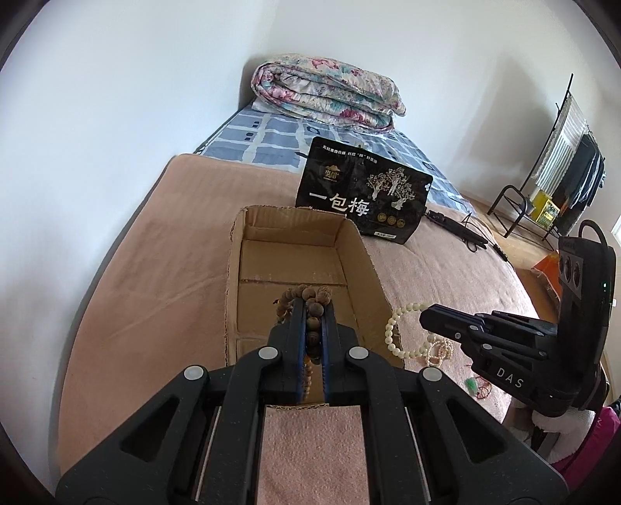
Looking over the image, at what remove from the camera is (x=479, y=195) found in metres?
1.86

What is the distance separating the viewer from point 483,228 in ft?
2.15

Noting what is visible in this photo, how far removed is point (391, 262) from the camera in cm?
41.1

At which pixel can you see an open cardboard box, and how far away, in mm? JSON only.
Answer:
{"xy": [248, 237], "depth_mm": 355}

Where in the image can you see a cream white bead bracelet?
[392,334]

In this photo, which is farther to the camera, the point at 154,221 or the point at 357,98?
the point at 357,98

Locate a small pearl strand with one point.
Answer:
(439, 350)

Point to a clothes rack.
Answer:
(575,175)

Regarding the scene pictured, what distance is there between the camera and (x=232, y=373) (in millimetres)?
67

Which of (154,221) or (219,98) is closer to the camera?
(154,221)

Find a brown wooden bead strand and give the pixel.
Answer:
[311,295]

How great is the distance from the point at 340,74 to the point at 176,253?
0.98 metres

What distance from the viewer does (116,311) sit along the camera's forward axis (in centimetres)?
21.5

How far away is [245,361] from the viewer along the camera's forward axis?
73 millimetres

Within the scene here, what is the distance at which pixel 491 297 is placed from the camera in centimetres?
41.5

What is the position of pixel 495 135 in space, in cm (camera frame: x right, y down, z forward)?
(156.0, -92.9, 142.6)

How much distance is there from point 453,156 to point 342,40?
1.24 meters

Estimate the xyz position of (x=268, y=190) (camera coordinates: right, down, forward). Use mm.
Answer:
(-88, -111, 472)

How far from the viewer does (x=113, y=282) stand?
0.24m

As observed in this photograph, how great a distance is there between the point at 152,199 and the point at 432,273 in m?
0.55

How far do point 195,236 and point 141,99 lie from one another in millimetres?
255

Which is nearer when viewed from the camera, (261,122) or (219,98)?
(219,98)

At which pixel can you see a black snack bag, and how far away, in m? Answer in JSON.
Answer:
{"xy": [365, 190], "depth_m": 0.406}
